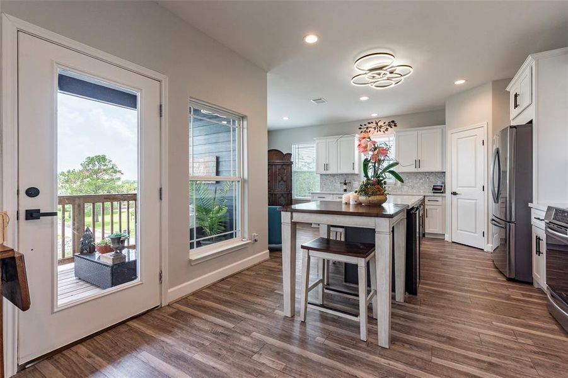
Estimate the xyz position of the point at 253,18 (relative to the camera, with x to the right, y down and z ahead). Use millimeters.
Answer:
(-298, -1680, 2619)

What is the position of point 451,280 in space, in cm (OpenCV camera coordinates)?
(191, 105, 304)

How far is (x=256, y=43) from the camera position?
307 cm

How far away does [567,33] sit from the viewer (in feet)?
9.44

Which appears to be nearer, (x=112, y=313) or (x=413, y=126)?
(x=112, y=313)

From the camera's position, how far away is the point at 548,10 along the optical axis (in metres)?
2.48

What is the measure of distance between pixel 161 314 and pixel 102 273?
60cm

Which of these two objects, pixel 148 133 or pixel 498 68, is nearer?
pixel 148 133

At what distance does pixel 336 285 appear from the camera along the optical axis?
113 inches

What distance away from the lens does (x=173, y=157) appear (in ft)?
8.28

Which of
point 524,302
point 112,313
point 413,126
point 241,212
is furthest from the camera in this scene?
point 413,126

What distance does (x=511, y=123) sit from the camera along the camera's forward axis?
364 cm

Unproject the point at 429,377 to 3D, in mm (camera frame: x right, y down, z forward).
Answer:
(827, 1073, 1511)

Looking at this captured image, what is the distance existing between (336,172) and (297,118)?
170 cm

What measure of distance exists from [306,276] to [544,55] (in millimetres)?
3363

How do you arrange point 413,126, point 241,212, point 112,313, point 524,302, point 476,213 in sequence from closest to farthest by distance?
point 112,313
point 524,302
point 241,212
point 476,213
point 413,126

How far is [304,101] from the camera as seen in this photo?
17.4 feet

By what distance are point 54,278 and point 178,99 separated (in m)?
1.74

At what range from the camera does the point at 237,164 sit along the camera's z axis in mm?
3473

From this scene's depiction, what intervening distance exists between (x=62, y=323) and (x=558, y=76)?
16.0 feet

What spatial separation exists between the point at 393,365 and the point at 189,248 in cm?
203

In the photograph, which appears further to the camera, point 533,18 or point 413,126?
point 413,126

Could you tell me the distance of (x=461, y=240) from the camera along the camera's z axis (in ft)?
15.9
